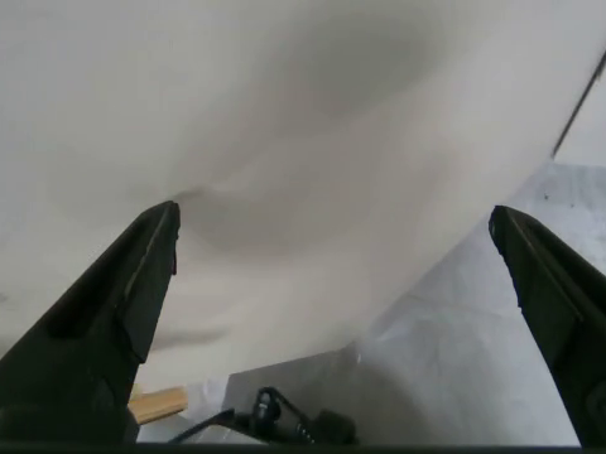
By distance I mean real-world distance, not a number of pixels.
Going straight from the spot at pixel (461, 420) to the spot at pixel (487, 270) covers 23.6 centimeters.
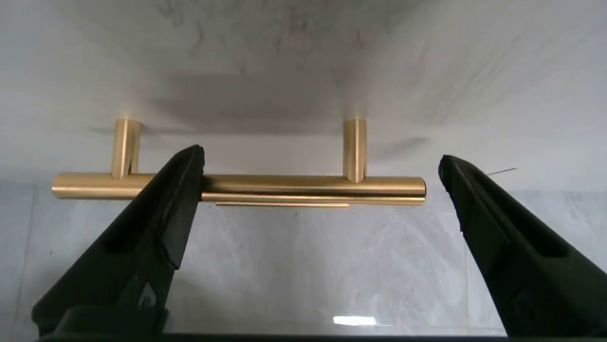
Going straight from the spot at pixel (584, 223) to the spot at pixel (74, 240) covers 82.5 centimeters.
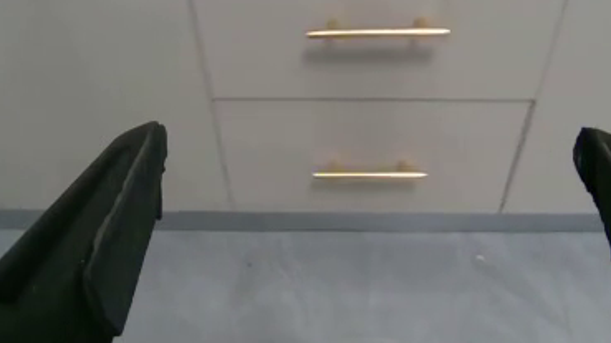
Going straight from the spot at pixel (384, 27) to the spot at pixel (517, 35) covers 15.1 centimeters.
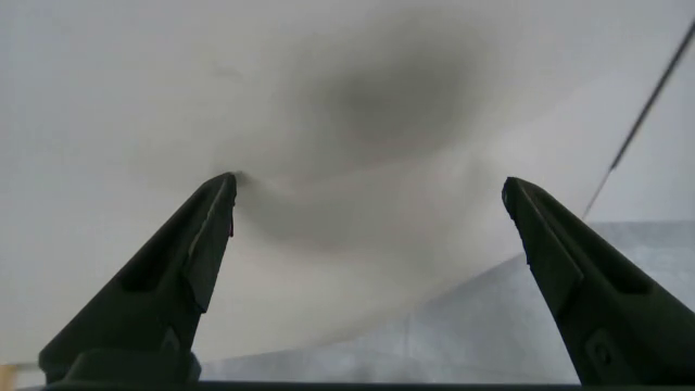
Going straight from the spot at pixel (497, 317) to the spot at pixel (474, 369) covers 9.5 centimeters.
